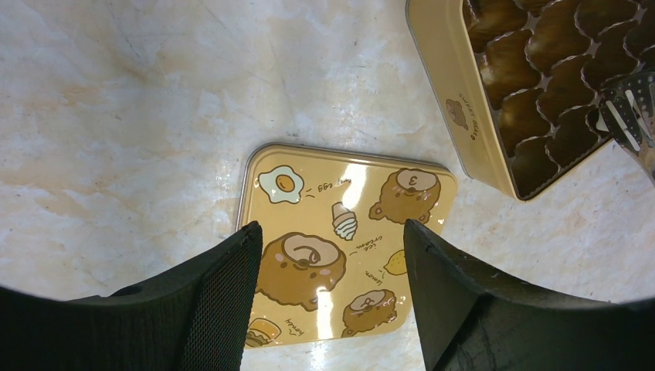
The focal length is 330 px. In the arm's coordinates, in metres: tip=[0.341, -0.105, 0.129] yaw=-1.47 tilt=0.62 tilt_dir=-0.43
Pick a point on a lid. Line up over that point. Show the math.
Lid: pixel (330, 200)
Where the gripper would land: (285, 167)
Gap right in the picture ≈ 0.035 m
Gap up in the picture ≈ -0.031 m
Picture right, in the arm's axes = (cos(yaw), sin(yaw)) = (cos(-1.47), sin(-1.47)) = (0.101, -0.995)
Picture up, in the arm's axes = (-sin(yaw), cos(yaw)) = (0.995, 0.101)
Move = gap right · picture right + gap up · picture up = 0.035 · (0.101, -0.995) + (-0.031) · (0.995, 0.101) = (-0.027, -0.038) m
Goal = tip + move = (0.341, -0.105) + (-0.027, -0.038) = (0.314, -0.143) m
Length of the move = √((-0.027)² + (-0.038)²) = 0.047 m
Lined up before moving (within 0.02 m)? 0.047 ≥ 0.02, so no
